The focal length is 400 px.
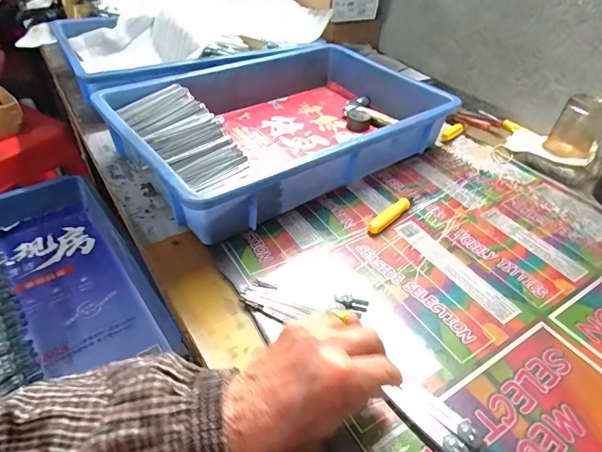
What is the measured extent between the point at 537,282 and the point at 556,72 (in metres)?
0.365

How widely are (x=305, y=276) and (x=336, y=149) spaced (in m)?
0.148

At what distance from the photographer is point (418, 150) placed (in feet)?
1.934

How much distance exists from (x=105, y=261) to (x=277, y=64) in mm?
429

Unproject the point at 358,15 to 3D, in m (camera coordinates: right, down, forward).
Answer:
(0.113, -0.411, 0.772)

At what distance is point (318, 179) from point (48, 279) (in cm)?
43.7

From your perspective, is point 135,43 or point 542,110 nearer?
point 542,110

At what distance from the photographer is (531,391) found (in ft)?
1.082

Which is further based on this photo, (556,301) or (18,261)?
(18,261)

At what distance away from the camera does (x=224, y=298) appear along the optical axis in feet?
1.254

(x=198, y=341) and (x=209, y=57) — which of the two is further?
(x=209, y=57)

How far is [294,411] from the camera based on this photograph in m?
0.234

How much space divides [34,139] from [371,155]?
0.791 m

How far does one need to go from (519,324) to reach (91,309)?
0.528 meters

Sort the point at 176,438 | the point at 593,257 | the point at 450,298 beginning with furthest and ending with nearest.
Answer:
the point at 593,257 > the point at 450,298 > the point at 176,438

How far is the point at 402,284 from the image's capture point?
0.409m

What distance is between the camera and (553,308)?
0.396m

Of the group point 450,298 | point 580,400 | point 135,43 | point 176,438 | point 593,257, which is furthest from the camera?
point 135,43

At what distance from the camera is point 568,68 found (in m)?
0.581

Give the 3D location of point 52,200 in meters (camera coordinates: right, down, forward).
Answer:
(-0.410, -0.043, 0.654)

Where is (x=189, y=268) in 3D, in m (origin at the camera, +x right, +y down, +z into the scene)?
(-0.115, 0.044, 0.409)

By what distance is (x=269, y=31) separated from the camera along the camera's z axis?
0.866m

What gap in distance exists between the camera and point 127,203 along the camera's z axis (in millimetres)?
479
